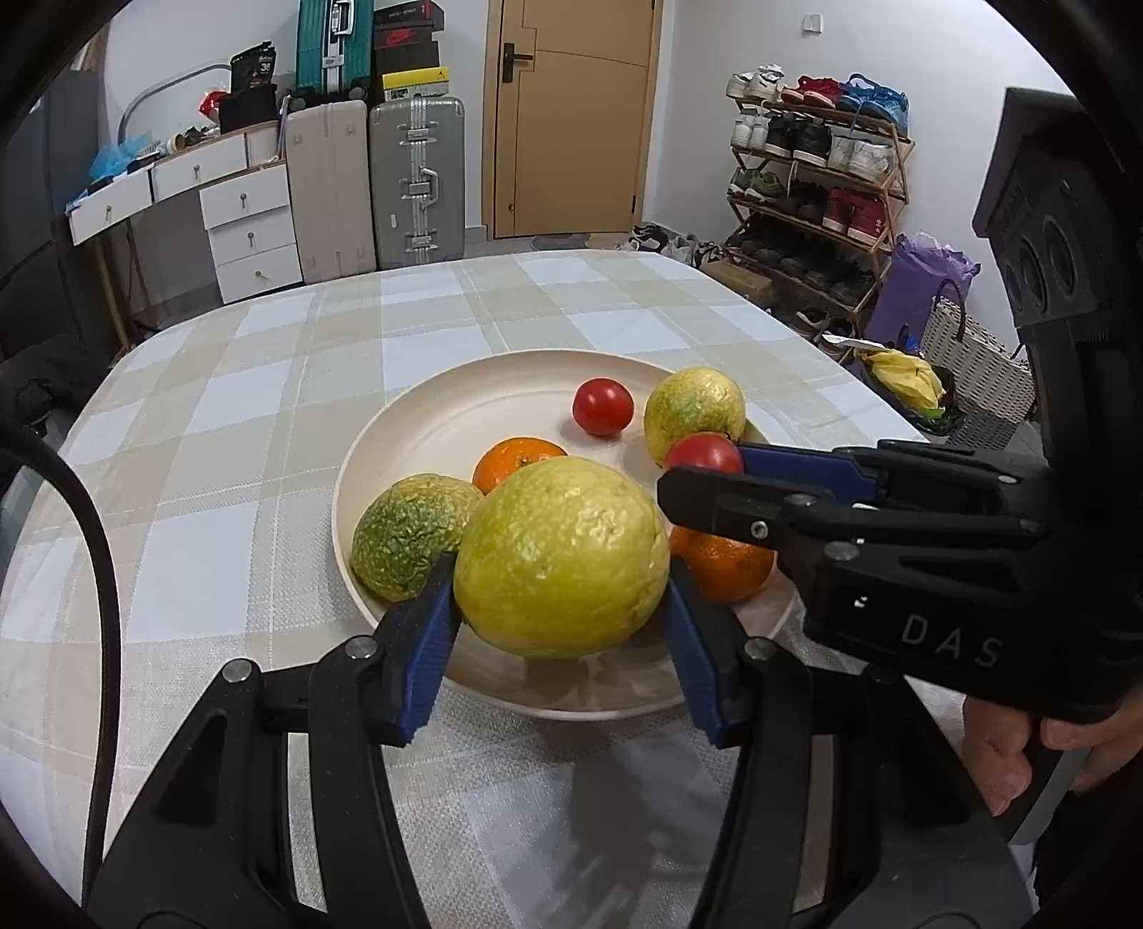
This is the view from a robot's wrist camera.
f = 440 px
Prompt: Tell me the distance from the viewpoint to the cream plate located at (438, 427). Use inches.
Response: About 10.2 inches.

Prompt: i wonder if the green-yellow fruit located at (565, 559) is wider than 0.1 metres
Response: No.

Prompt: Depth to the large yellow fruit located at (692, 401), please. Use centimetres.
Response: About 22.1 centimetres.

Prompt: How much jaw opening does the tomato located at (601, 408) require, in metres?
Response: About 0.036 metres.

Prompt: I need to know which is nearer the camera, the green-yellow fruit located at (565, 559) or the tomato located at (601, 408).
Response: The green-yellow fruit.

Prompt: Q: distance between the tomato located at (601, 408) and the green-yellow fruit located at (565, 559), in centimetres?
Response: About 16.0 centimetres.

